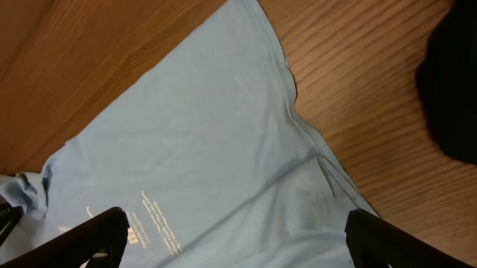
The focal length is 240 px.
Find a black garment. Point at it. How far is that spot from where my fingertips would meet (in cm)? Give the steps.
Where the fingertips would meet: pixel (235, 221), depth: about 9.5 cm
Black garment: pixel (446, 74), depth: about 19.0 cm
Forward = object depth - fingertip depth = 19.0 - 9.5 = 9.5 cm
Right of the fingertips: about 16.6 cm
Down from the fingertips: about -8.2 cm
Total distance = sqrt(forward^2 + right^2 + down^2) = sqrt(9.5^2 + 16.6^2 + (-8.2)^2) = 20.8 cm
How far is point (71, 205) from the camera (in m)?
0.407
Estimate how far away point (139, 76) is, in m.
0.331
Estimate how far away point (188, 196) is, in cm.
32.2
